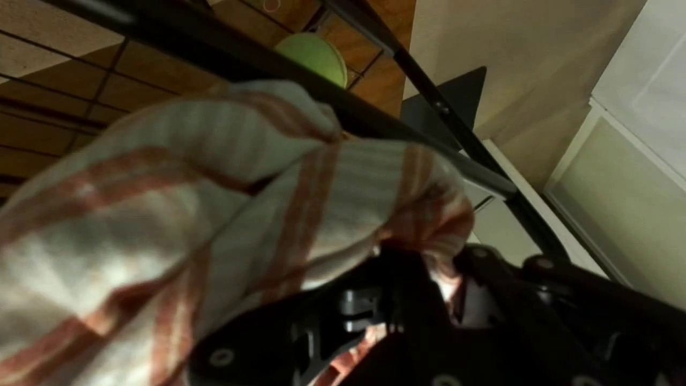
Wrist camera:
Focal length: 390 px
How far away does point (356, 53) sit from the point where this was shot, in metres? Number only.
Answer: 0.535
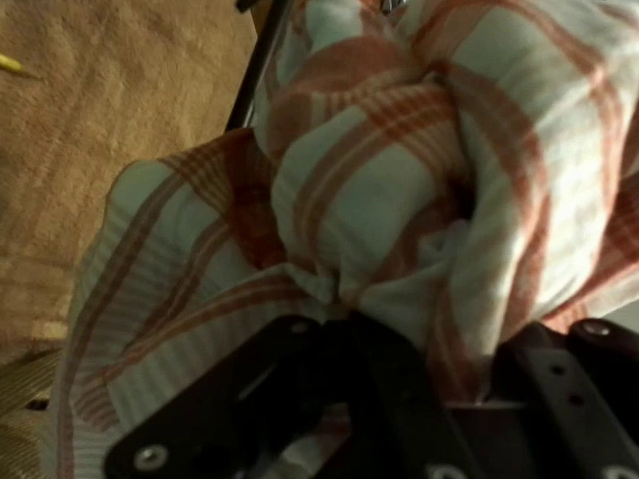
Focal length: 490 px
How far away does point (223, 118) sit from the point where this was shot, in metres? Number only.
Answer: 0.514
